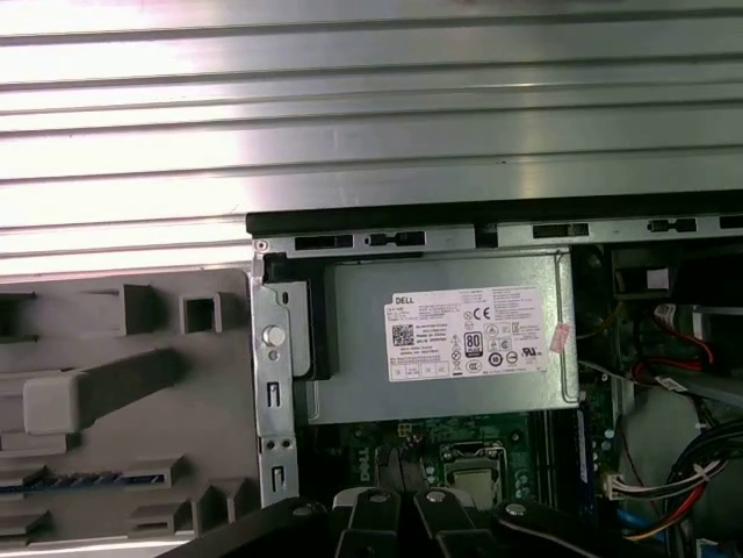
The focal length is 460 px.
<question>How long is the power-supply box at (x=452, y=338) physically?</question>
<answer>11.6cm</answer>
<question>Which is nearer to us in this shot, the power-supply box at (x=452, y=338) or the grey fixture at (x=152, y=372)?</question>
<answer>the power-supply box</answer>
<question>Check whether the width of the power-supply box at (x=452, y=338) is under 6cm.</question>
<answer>no</answer>
